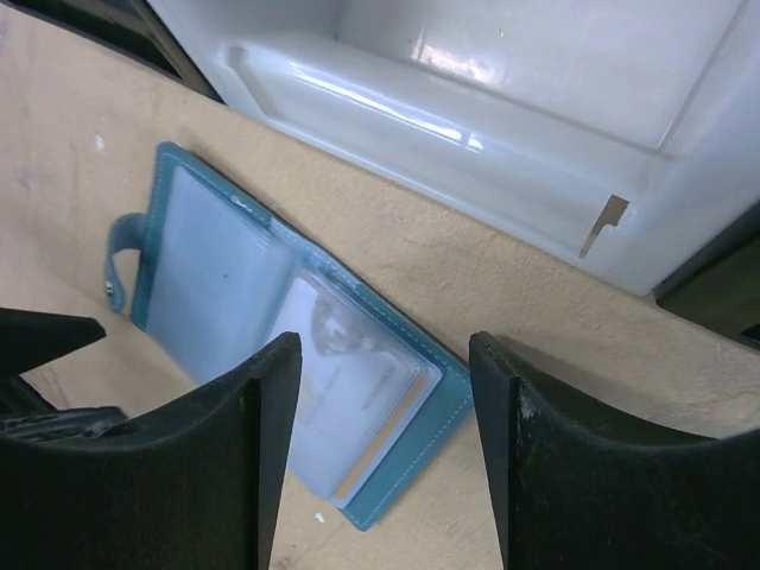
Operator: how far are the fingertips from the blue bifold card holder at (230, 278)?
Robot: Roughly 0.077 metres.
